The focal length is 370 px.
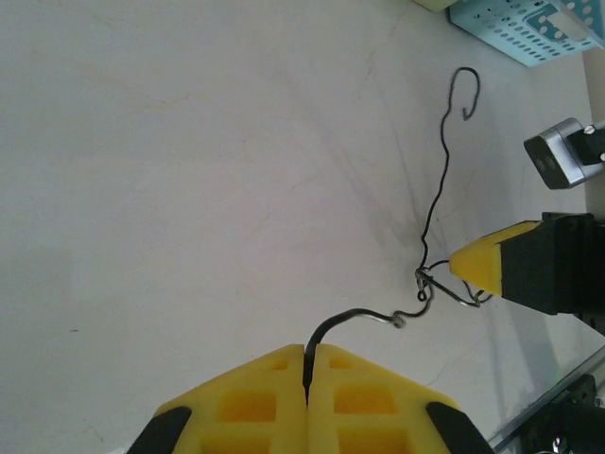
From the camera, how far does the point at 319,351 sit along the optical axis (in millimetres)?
85

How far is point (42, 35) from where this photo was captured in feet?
0.58

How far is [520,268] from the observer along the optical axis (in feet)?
0.77

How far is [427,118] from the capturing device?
0.35m

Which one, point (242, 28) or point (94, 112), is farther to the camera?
point (242, 28)

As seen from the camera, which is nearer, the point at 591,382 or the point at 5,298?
the point at 5,298

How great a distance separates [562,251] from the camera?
0.744ft

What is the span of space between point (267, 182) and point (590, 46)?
0.45 metres

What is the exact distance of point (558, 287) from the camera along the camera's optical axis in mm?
229

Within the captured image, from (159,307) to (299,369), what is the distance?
0.455 feet

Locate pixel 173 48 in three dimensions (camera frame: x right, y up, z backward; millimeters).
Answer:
(-75, 103, -214)

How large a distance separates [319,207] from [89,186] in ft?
0.47

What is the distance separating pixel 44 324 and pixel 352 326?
18.6cm

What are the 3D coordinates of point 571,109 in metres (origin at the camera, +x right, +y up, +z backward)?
(0.425, 0.186, -0.583)

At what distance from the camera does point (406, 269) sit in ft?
1.02

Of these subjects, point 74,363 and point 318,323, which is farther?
point 318,323

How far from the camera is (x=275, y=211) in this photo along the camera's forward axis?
24.2 cm

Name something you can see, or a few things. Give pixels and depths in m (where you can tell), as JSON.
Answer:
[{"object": "strand", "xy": [439, 190]}, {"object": "cable", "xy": [354, 313]}, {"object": "small knot", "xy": [424, 278], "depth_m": 0.322}]
